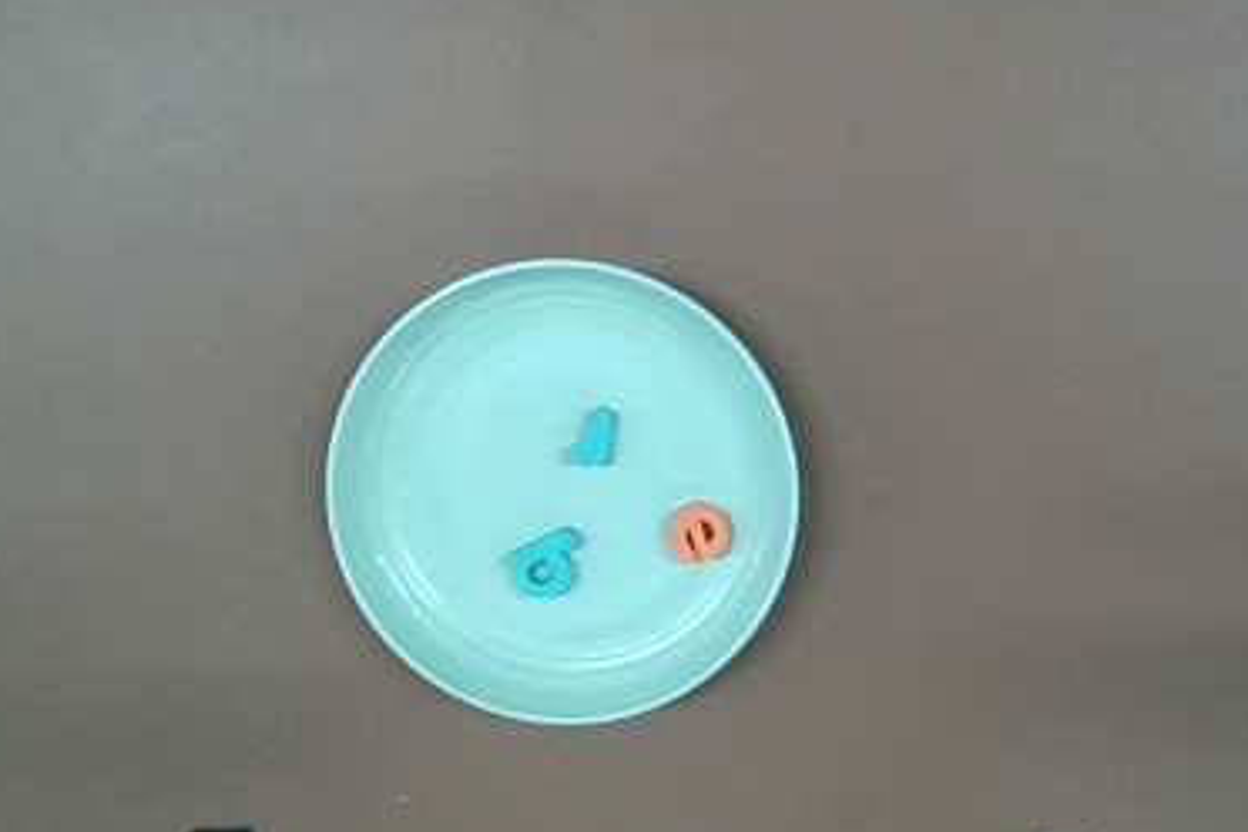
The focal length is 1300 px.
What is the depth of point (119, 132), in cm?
55.6
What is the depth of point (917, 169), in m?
0.544
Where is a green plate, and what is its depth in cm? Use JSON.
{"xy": [404, 555], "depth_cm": 56.4}
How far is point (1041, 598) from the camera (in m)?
0.566
